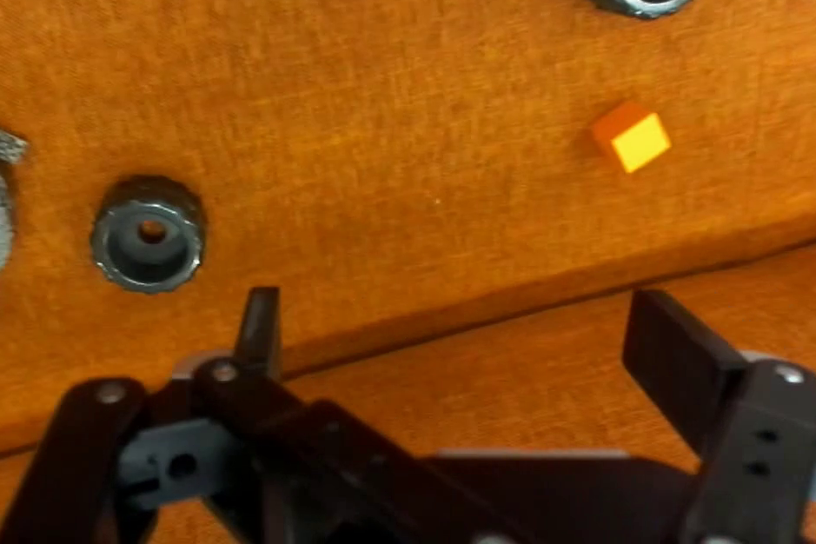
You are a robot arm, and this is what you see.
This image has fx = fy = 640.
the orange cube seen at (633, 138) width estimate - 3 centimeters.
